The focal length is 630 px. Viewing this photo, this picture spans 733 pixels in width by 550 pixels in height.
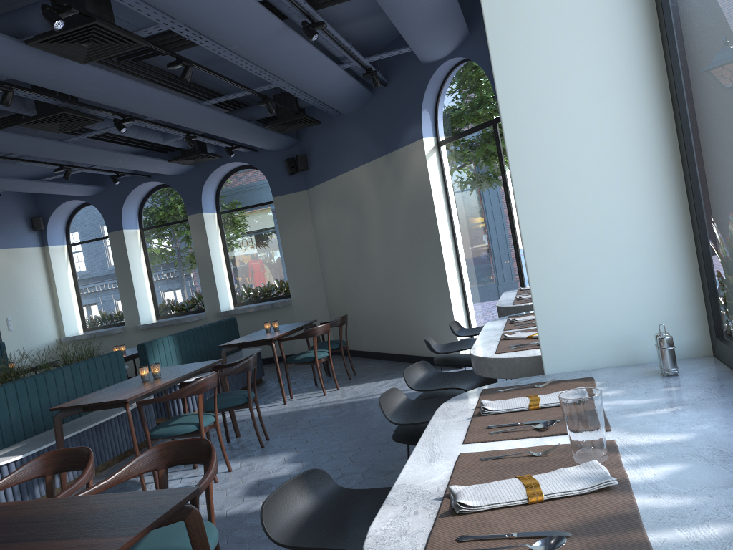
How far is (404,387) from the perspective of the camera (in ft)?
22.4

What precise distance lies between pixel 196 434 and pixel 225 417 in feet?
3.68

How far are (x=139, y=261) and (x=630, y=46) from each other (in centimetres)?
1074

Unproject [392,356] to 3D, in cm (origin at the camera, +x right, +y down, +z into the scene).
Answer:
(36, 112, 864)

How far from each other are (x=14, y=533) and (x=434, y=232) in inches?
227

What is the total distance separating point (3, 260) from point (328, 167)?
5.86 metres

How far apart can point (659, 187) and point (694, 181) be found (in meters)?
0.11

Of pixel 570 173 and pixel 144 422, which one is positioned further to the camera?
pixel 144 422

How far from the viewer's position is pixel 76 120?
6718 mm

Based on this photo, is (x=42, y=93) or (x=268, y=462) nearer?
(x=268, y=462)

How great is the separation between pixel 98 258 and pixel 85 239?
0.44 m

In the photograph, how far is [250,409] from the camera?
215 inches

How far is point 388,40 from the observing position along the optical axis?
7.41 metres

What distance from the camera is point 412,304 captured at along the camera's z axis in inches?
316

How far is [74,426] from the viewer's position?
5.56 m

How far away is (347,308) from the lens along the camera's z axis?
960 cm

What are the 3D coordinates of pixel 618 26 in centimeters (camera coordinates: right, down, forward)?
(73, -72, 185)

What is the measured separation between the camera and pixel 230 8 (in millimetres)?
4599

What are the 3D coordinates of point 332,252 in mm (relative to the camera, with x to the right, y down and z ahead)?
(-521, -345, 9722)

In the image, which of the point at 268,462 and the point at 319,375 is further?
the point at 319,375

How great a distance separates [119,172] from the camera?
33.0ft

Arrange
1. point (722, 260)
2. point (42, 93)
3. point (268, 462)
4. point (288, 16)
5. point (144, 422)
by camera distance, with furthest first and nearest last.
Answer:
point (42, 93) → point (288, 16) → point (268, 462) → point (144, 422) → point (722, 260)

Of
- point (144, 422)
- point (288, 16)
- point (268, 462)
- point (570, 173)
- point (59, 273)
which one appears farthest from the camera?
point (59, 273)
